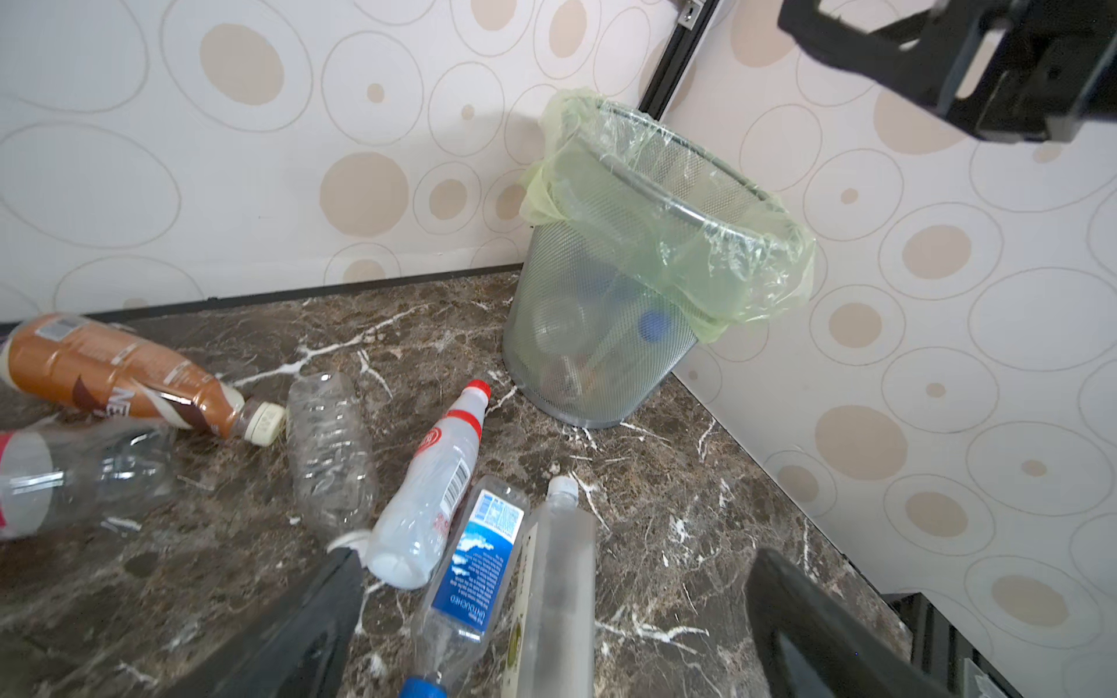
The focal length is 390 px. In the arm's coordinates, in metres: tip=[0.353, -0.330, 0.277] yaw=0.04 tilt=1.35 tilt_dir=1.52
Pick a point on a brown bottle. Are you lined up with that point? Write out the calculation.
Brown bottle: at (114, 371)
Where the gripper would land, going straight down: below the picture
Gap right in the picture ≈ -0.255 m
Gap up in the picture ≈ 0.168 m
Picture right, in the arm's axes = (cos(yaw), sin(yaw)) = (cos(0.04), sin(0.04)) = (0.999, 0.040)
Picture up, in the arm's axes = (-sin(yaw), cos(yaw)) = (-0.040, 0.999)
Move = gap right × picture right + gap up × picture up = -0.255 × (0.999, 0.040) + 0.168 × (-0.040, 0.999) = (-0.261, 0.158) m
New position = tip + move = (0.353, -0.330) + (-0.261, 0.158) = (0.092, -0.172) m
Length of the move = √((-0.261)² + 0.158²) = 0.305 m
Lined up (within 0.02 m)? 0.305 ≥ 0.02, so no
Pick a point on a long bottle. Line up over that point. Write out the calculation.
Long bottle: at (548, 665)
Where the gripper would land, going straight down: below the picture
Gap right in the picture ≈ 0.083 m
Gap up in the picture ≈ 0.033 m
Picture right, in the arm's axes = (cos(yaw), sin(yaw)) = (cos(0.04), sin(0.04)) = (0.999, 0.040)
Picture up, in the arm's axes = (-sin(yaw), cos(yaw)) = (-0.040, 0.999)
Move = gap right × picture right + gap up × picture up = 0.083 × (0.999, 0.040) + 0.033 × (-0.040, 0.999) = (0.082, 0.036) m
New position = tip + move = (0.353, -0.330) + (0.082, 0.036) = (0.435, -0.294) m
Length of the move = √(0.082² + 0.036²) = 0.090 m
Lined up already (within 0.02 m)? 0.090 ≥ 0.02, so no
